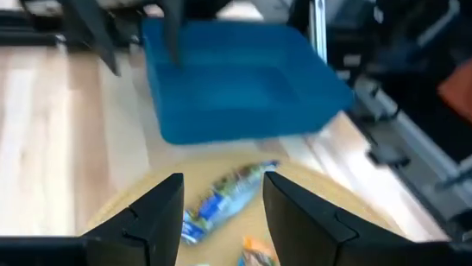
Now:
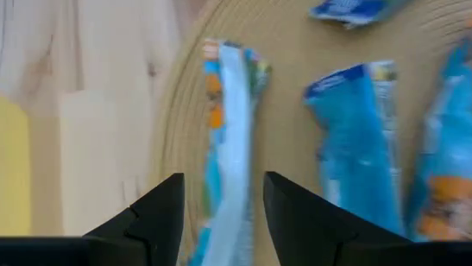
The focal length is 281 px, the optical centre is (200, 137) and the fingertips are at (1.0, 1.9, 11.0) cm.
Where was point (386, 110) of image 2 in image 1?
out of view
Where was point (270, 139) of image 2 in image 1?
out of view
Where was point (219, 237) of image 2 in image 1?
out of view
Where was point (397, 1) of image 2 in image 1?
[208, 231]
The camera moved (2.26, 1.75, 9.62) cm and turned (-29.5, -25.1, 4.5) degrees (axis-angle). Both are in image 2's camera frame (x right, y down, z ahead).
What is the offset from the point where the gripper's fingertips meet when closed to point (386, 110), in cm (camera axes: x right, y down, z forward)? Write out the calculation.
Same point in image 1: out of view, so can't triangulate
Depth by eye ≈ 13.1 cm
Right of the camera = (x - centre x) · depth / focal length = (386 - 200) · 13.1 / 281 = 8.7 cm
Down from the camera = (y - centre y) · depth / focal length = (110 - 137) · 13.1 / 281 = -1.3 cm
Offset = (right, down, depth) - fingertips = (8.7, -1.3, 13.1) - (1.0, 1.9, 11.0) = (7.7, -3.2, 2.1) cm
Between the fingers? no
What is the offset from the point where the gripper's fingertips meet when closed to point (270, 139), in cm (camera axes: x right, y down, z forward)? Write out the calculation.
Same point in image 1: out of view, so can't triangulate
Depth by eye ≈ 16.5 cm
Right of the camera = (x - centre x) · depth / focal length = (270 - 200) · 16.5 / 281 = 4.1 cm
Down from the camera = (y - centre y) · depth / focal length = (139 - 137) · 16.5 / 281 = 0.1 cm
Offset = (right, down, depth) - fingertips = (4.1, 0.1, 16.5) - (1.0, 1.9, 11.0) = (3.1, -1.8, 5.5) cm
Between the fingers? no
